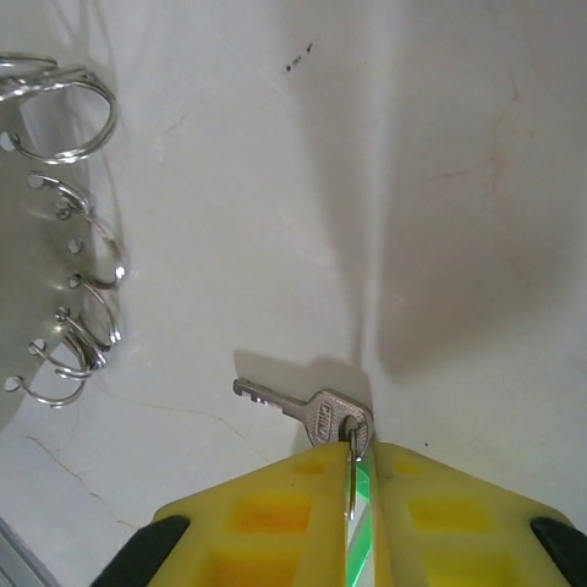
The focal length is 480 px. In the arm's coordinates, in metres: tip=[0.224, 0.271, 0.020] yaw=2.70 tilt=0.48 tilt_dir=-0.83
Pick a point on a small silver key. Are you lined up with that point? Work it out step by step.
Small silver key: pixel (322, 415)
Spot straight below the gripper: (375, 446)
Offset right in the image ≈ -0.013 m
Offset up in the image ≈ 0.004 m
Image right, in the arm's axes = (cos(yaw), sin(yaw)) = (cos(2.70), sin(2.70)) = (-0.904, 0.427)
Image up, in the arm's axes = (-sin(yaw), cos(yaw)) = (-0.427, -0.904)
Move = offset right × image right + offset up × image up = -0.013 × (-0.904, 0.427) + 0.004 × (-0.427, -0.904) = (0.010, -0.009) m
Target = tip + move = (0.224, 0.271) + (0.010, -0.009) = (0.234, 0.262) m
Distance to move = √(0.010² + (-0.009)²) = 0.013 m
Lined up (within 0.02 m)? 0.013 < 0.02, so yes
